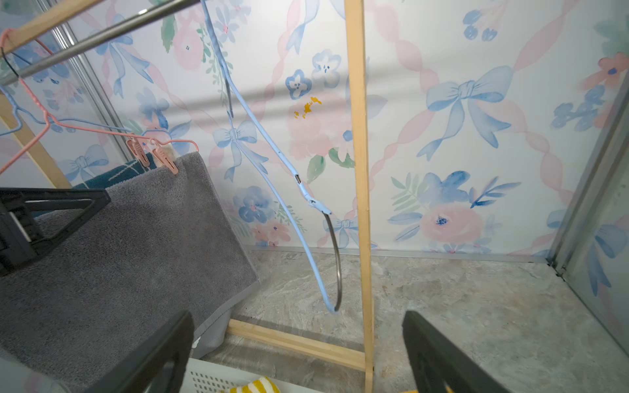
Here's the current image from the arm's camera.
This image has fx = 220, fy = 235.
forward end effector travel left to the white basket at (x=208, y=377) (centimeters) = 14.3
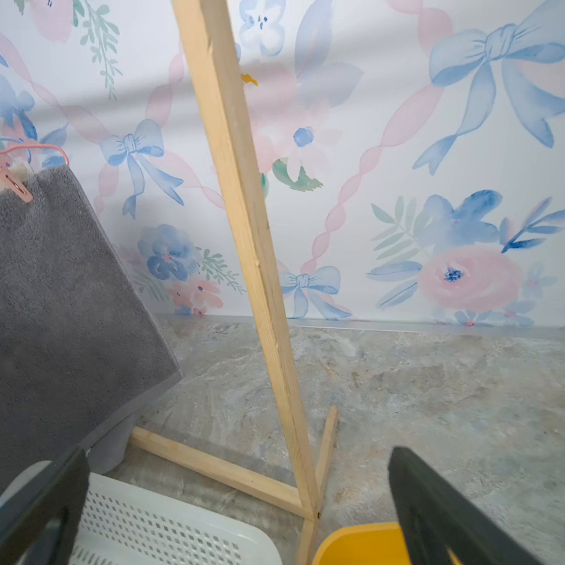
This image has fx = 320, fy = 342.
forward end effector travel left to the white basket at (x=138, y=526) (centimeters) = 14.4
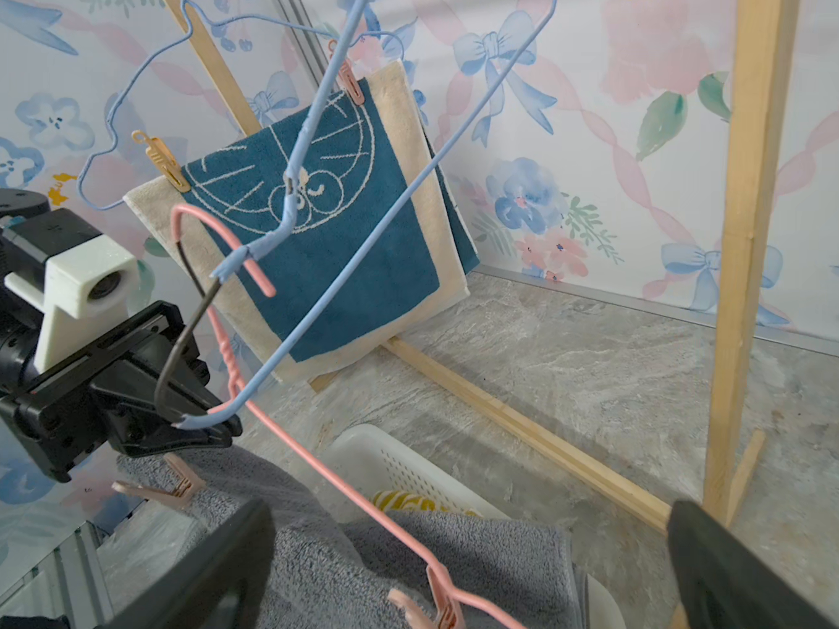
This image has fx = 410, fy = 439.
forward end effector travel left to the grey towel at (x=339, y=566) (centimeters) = 9.5
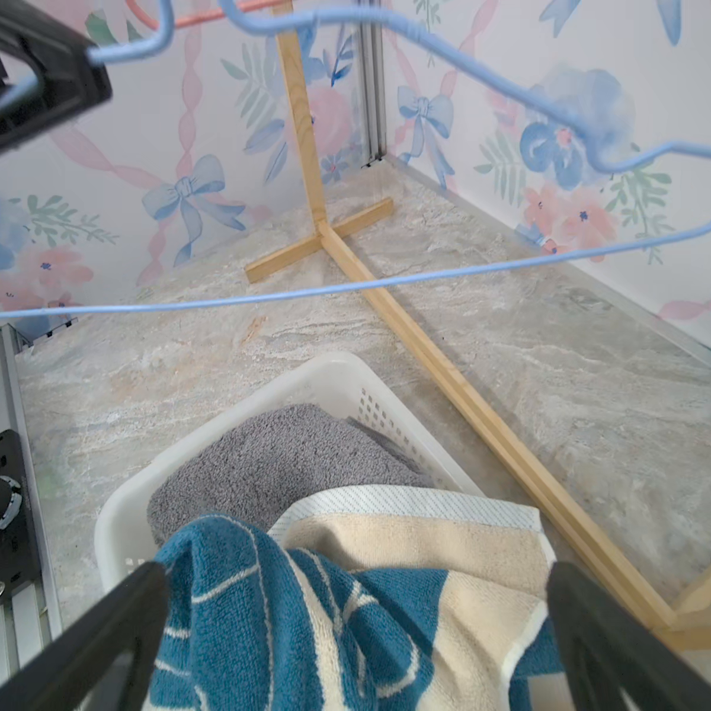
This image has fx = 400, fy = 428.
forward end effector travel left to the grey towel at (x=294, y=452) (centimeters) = 16.3
